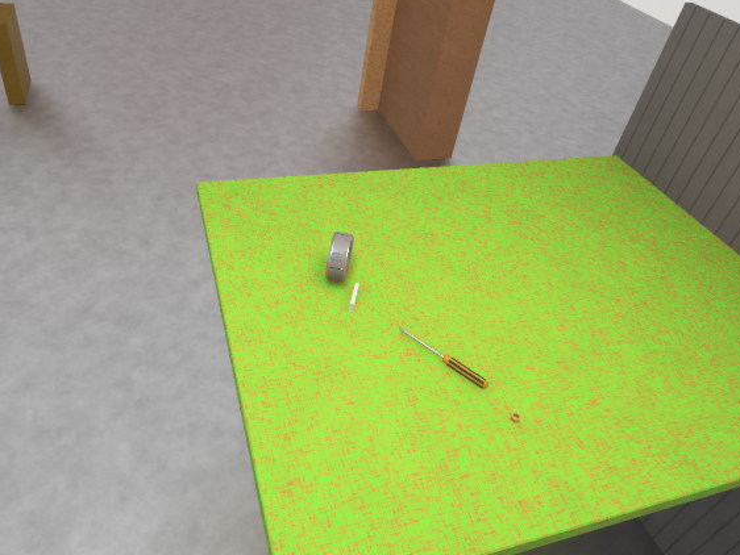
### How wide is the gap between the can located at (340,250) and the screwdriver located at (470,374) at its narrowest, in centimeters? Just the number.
12.3

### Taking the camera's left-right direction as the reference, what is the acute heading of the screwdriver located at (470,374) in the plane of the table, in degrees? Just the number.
37

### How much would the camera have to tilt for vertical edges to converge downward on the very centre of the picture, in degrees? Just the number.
48

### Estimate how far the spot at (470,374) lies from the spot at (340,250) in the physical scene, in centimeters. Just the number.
28.1

